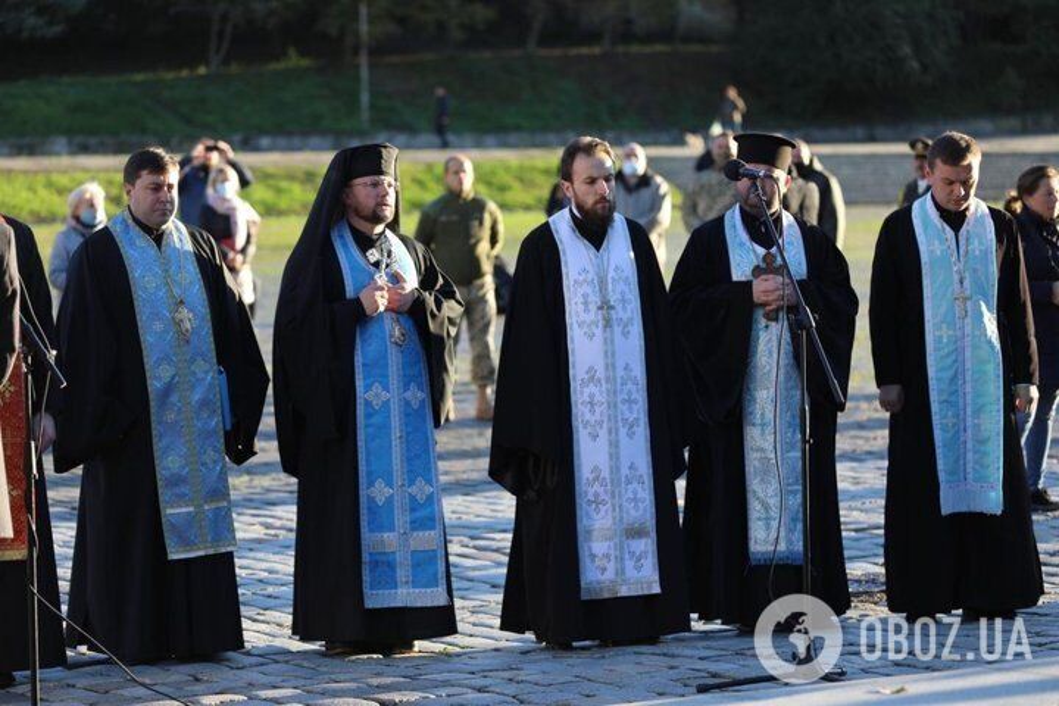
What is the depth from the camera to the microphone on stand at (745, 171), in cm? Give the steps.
Opposite edges: (732, 159), (770, 175)
Physical size parallel to the image plane ~ 15.8 cm
Size in the image = sqrt((770 - 732)**2 + (175 - 159)**2) = 41 px
Focal length ~ 2140 px
Distance = focal length * physical size / size in the image = 2140 * 15.8 / 41 = 824.7 cm
